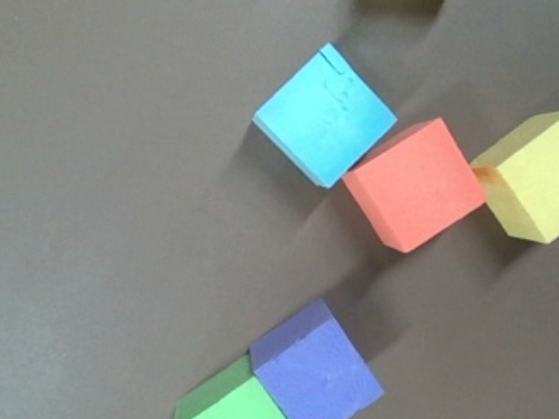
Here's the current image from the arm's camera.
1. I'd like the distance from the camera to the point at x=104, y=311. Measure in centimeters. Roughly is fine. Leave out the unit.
44
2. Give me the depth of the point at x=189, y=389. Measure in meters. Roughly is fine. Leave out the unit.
0.45
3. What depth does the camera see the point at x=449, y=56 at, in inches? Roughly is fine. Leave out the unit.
18
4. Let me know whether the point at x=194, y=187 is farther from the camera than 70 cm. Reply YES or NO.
NO
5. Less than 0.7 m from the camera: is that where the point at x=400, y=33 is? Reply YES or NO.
YES
